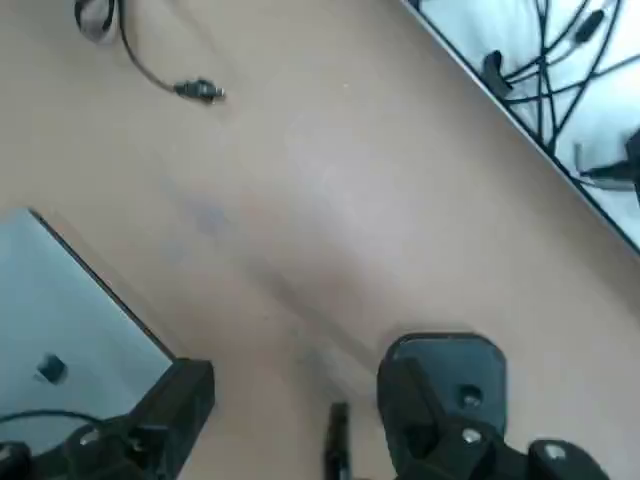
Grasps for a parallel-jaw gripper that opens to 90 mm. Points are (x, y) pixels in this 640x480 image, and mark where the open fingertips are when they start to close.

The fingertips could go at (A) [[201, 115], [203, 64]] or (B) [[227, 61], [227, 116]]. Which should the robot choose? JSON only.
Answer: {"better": "A", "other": "misses"}

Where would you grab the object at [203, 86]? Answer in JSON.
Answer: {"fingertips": [[201, 107], [203, 72]]}

